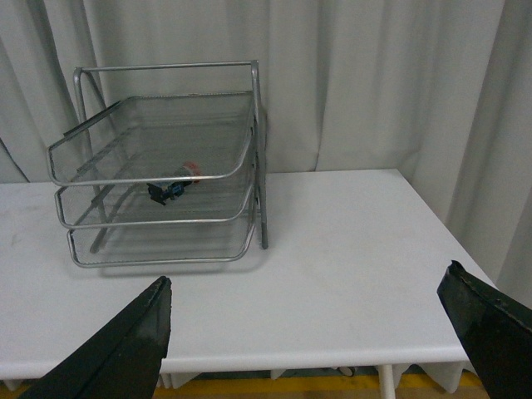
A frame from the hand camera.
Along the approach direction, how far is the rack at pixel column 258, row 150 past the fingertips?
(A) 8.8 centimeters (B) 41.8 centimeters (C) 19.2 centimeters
(B)
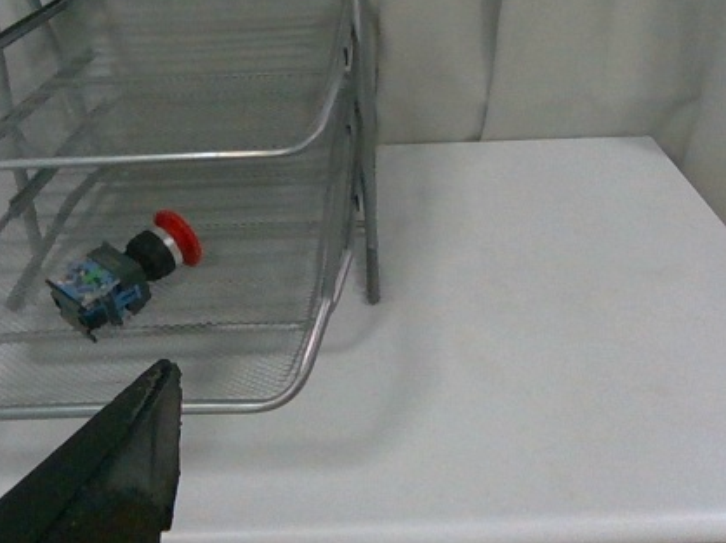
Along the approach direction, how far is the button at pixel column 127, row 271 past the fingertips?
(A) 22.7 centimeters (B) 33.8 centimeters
(A)
